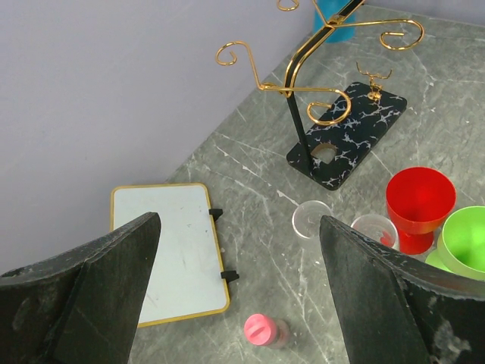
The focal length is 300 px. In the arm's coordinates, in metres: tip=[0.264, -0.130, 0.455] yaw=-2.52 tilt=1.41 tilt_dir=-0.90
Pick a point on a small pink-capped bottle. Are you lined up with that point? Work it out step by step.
Small pink-capped bottle: at (263, 330)
Where the gripper would land if lowered vertically: (333, 319)
Gap right in the image: about -0.088 m
Gap up in the image: about -0.025 m
Image right, in the arm's axes = (cos(yaw), sin(yaw)) = (cos(-2.52), sin(-2.52)) = (-0.813, -0.582)
Image up, in the arm's axes = (-sin(yaw), cos(yaw)) = (0.582, -0.813)
Move = gap right * image right + gap up * image up = -0.088 * (-0.813, -0.582) + (-0.025) * (0.582, -0.813) = (0.057, 0.072) m
Goal = tip + move = (0.264, -0.130) + (0.057, 0.072) = (0.321, -0.058) m
Length of the move = sqrt(0.057^2 + 0.072^2) = 0.092 m
Lined up (within 0.02 m)? 0.092 >= 0.02, so no
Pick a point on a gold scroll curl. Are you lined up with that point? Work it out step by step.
Gold scroll curl: at (265, 86)
Where the gripper would land if lowered vertically: (333, 319)
Gap right in the image: about -0.026 m
Gap up in the image: about 0.272 m
Image right, in the arm's axes = (cos(yaw), sin(yaw)) = (cos(-2.52), sin(-2.52)) = (-0.813, -0.582)
Image up, in the arm's axes = (-sin(yaw), cos(yaw)) = (0.582, -0.813)
Move = gap right * image right + gap up * image up = -0.026 * (-0.813, -0.582) + 0.272 * (0.582, -0.813) = (0.179, -0.206) m
Goal = tip + move = (0.264, -0.130) + (0.179, -0.206) = (0.443, -0.336) m
Length of the move = sqrt(0.179^2 + (-0.206)^2) = 0.273 m
Lined up (within 0.02 m)? 0.273 >= 0.02, so no
